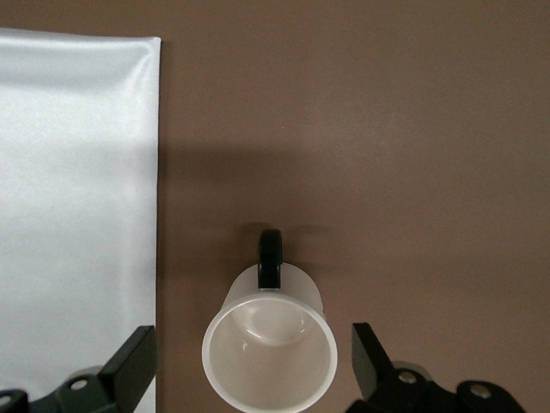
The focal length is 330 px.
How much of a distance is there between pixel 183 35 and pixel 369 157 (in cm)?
19.2

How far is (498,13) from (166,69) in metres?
0.28

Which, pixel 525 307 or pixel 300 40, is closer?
pixel 300 40

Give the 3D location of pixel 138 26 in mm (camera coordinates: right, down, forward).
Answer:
(-119, -156, 283)

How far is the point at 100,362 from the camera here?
1.119 ft

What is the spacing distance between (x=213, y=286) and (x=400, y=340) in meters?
0.19

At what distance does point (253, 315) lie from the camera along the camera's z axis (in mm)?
322

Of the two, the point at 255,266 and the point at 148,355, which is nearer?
the point at 148,355

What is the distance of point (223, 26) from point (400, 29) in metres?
0.15

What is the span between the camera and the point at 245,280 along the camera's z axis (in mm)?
281

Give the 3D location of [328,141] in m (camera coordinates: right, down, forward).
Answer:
(0.045, -0.058, 0.293)

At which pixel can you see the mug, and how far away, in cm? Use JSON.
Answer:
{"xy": [269, 353], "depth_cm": 31.3}

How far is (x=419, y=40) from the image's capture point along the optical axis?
27.5cm

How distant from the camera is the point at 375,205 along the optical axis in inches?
11.84

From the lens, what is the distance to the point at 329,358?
0.811 ft

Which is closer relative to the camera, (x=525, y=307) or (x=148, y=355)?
(x=148, y=355)

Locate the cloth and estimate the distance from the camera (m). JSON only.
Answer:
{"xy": [77, 188], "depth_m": 0.309}

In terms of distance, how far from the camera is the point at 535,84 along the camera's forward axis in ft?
0.91

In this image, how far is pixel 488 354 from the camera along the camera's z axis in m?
0.32
